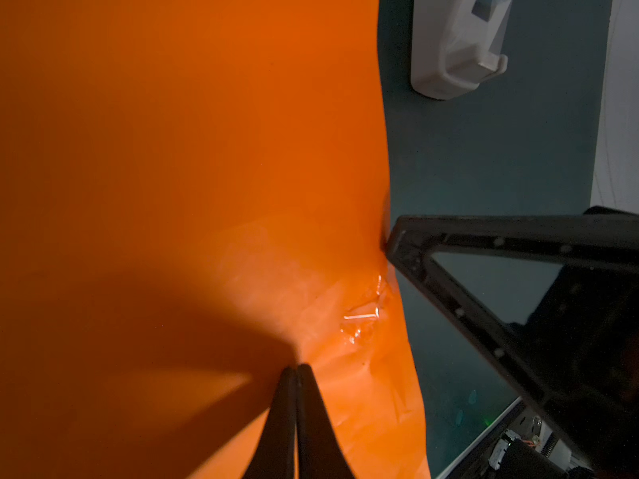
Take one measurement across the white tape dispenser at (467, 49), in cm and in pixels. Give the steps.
True size ~ 5.8 cm
Edge pixels: (410, 47), (500, 51)
Size in the image = sqrt((500 - 410)**2 + (51 - 47)**2) = 90 px
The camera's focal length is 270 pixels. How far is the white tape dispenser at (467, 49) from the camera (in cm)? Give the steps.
Distance = focal length * true size / size in the image = 270 * 5.8 / 90 = 17.4 cm
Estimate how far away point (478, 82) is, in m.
0.18
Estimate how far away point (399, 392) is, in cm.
12.4
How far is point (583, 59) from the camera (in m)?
0.33
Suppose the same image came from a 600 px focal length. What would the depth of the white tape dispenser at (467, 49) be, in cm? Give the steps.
Distance = focal length * true size / size in the image = 600 * 5.8 / 90 = 38.7 cm
